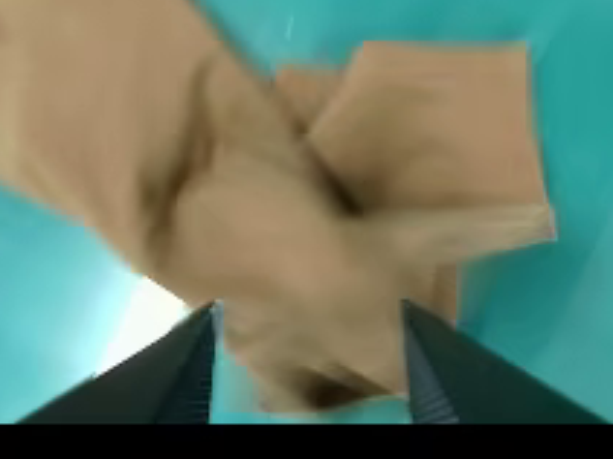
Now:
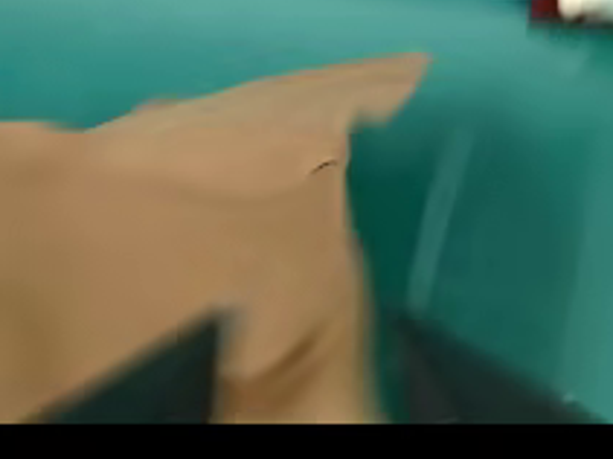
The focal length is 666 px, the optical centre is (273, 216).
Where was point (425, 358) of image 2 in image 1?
on the gripper
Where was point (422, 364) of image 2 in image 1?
on the gripper
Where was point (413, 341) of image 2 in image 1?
on the gripper
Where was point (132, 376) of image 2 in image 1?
on the gripper
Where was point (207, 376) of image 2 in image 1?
on the gripper
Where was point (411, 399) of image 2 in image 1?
on the gripper
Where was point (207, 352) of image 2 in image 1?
on the gripper
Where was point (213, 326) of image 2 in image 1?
on the gripper
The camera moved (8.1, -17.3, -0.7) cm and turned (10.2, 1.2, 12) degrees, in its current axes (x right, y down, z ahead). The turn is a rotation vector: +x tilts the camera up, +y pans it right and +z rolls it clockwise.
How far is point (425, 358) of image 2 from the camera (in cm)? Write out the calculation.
Same point in image 1: it moves with the camera, so can't triangulate
Depth by eye: about 13.6 cm
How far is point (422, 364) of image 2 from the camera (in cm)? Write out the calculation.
Same point in image 1: it moves with the camera, so can't triangulate
Depth by eye: about 13.6 cm
